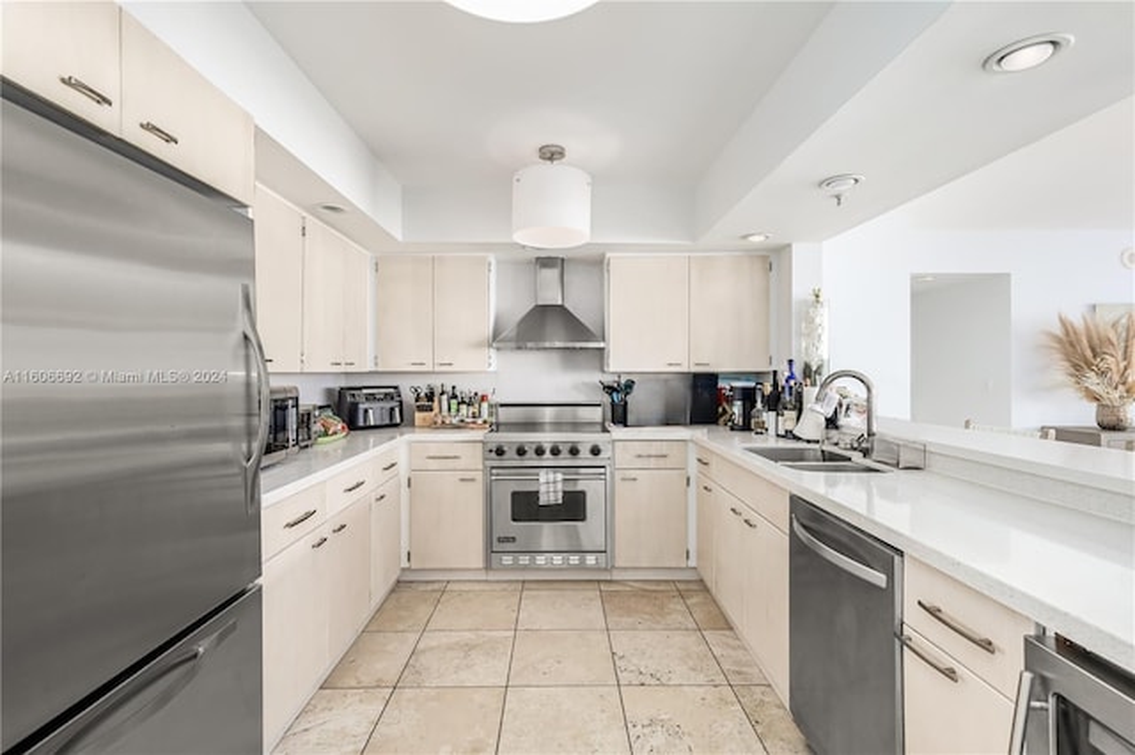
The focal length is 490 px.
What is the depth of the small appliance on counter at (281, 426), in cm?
222.5
